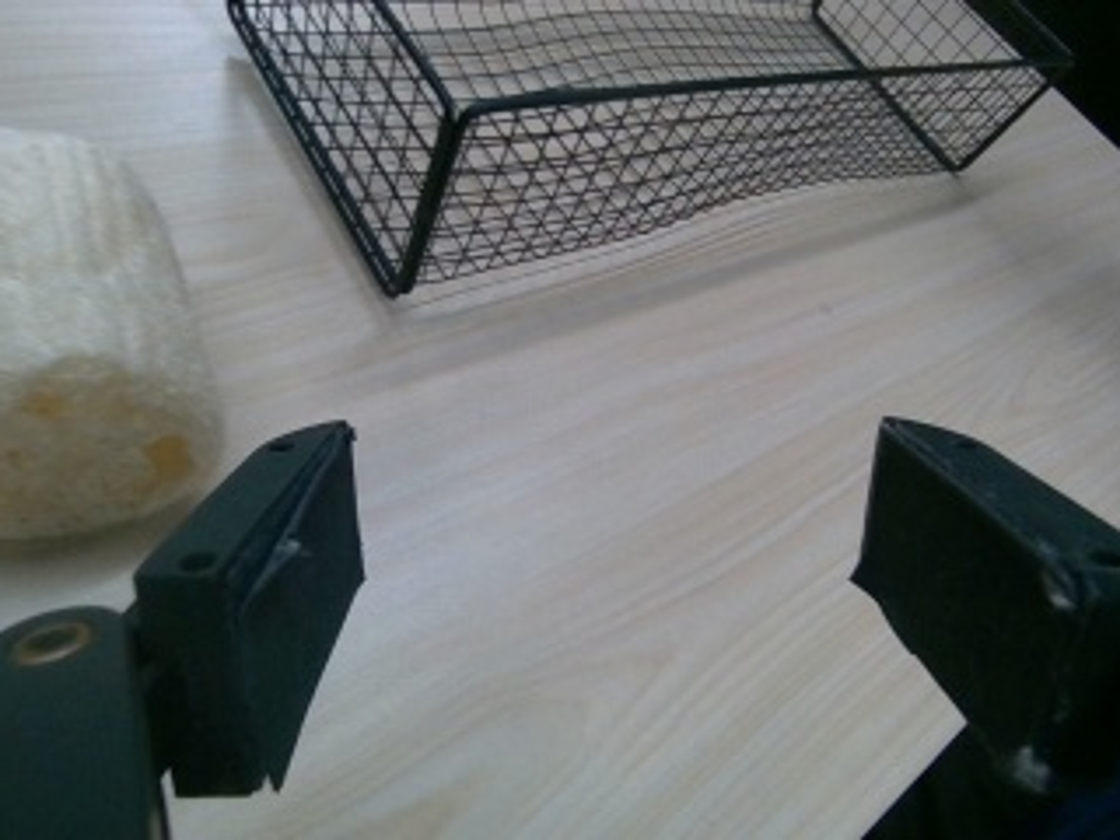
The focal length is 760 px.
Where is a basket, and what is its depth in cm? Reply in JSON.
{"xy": [474, 110], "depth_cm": 18.4}
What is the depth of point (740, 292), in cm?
31.3
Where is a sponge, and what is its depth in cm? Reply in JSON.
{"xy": [36, 407], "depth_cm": 13.8}
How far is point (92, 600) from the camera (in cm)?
17.5
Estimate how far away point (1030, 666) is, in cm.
7.0
